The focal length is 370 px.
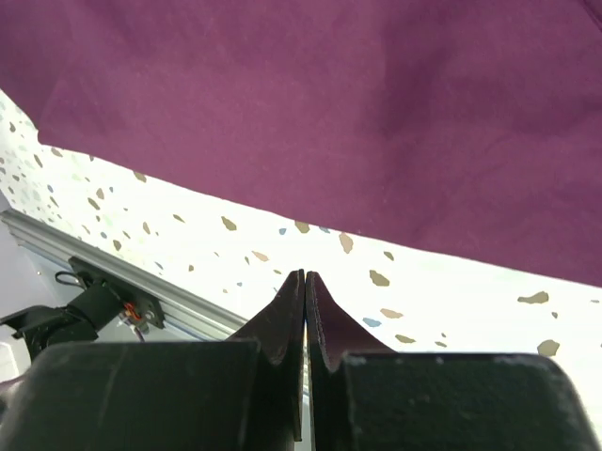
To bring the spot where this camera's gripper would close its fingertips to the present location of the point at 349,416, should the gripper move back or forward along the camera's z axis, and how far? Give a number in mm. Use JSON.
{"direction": "back", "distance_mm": 117}

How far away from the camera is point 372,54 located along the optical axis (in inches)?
7.14

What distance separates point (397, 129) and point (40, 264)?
2.581 ft

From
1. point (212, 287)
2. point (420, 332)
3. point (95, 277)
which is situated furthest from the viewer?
point (95, 277)

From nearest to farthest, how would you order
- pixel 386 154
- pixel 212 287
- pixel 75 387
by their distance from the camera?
pixel 75 387 → pixel 386 154 → pixel 212 287

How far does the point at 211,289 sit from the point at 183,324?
0.136 meters

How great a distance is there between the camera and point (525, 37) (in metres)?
0.163

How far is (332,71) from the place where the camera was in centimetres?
19.4

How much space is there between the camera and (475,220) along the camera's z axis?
0.715 feet

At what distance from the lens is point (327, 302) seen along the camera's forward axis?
10.5 centimetres

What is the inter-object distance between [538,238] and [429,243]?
60mm

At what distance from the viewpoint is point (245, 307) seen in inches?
17.19

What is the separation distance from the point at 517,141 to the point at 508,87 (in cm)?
2.8

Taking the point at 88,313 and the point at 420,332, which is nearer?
the point at 420,332

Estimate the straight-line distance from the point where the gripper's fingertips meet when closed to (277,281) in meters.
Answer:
0.230

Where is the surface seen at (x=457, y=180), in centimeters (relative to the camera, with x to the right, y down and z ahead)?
(8.5, -2.9, 21.0)

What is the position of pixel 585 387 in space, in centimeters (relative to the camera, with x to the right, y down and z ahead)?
(20.0, 11.3, 26.4)

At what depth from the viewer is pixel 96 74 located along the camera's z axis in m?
0.300

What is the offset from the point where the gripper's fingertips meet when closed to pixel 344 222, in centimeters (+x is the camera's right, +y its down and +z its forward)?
(2.5, -2.4, 9.2)

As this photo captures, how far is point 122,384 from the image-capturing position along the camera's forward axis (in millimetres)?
32

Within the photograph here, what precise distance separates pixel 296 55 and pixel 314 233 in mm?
146

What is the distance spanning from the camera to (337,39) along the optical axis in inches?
7.31

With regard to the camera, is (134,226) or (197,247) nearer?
(197,247)

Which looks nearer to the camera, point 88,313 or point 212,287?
point 212,287

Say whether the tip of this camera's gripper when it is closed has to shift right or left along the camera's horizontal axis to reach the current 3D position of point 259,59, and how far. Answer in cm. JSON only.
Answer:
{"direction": "left", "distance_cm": 2.7}

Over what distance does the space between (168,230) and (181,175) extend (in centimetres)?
14.4

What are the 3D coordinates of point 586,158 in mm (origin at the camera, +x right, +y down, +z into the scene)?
(136, -36, 179)
